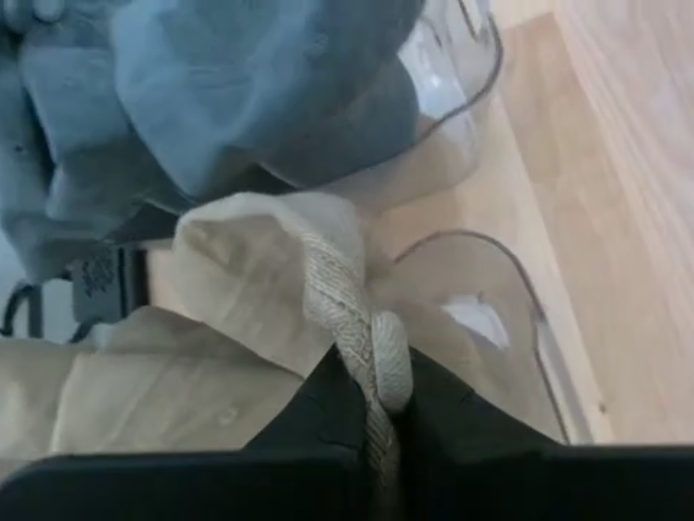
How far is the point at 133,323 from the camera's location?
21.6cm

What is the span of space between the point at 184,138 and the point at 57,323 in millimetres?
1546

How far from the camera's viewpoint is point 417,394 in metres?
0.075

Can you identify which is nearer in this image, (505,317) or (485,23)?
(505,317)

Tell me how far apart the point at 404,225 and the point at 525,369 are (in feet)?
0.392

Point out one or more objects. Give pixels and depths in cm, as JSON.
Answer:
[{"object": "fabric", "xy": [353, 311], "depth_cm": 9.2}]

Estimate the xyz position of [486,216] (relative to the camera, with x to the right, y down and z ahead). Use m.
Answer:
(0.090, -0.029, 0.310)

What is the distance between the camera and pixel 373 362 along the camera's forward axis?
0.277ft

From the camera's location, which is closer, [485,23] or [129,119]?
[129,119]

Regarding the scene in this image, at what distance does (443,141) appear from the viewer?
33.0cm

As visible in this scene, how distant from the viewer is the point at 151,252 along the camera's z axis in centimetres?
38.7

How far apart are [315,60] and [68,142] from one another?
0.104m

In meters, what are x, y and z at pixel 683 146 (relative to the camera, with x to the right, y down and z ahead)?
(0.197, -0.067, 0.284)

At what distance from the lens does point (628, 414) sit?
26.4 cm

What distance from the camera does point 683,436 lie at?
0.255 metres

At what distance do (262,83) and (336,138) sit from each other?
56 millimetres

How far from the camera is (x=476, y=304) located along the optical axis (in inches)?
11.78

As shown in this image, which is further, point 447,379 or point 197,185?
point 197,185
